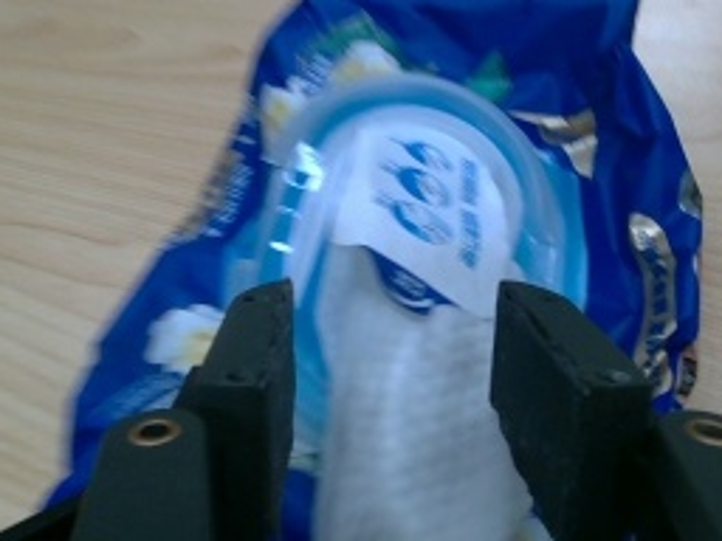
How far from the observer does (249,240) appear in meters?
0.18

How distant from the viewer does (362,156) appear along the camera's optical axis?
15.5 cm

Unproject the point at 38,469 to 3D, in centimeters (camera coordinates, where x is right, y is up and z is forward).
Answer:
(-9.1, -5.6, 16.7)

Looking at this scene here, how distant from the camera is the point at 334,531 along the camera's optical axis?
0.359ft

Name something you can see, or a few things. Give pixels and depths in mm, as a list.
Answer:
- white wipe (427,491): 96 mm

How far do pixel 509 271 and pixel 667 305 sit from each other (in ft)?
0.14

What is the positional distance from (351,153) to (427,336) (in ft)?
0.20

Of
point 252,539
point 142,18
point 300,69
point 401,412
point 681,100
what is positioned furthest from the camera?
point 142,18

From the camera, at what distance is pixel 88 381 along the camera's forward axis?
0.12 meters

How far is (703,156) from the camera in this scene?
201mm

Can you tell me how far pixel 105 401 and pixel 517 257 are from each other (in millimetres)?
103

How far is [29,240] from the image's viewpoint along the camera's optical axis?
209 mm

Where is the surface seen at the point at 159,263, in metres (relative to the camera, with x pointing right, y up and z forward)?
(-0.054, 0.002, 0.164)

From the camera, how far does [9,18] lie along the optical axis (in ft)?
0.90

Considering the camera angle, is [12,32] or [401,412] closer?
[401,412]

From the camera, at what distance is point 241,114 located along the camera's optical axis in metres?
0.23

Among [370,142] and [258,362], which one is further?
[370,142]

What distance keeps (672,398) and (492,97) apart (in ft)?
0.35
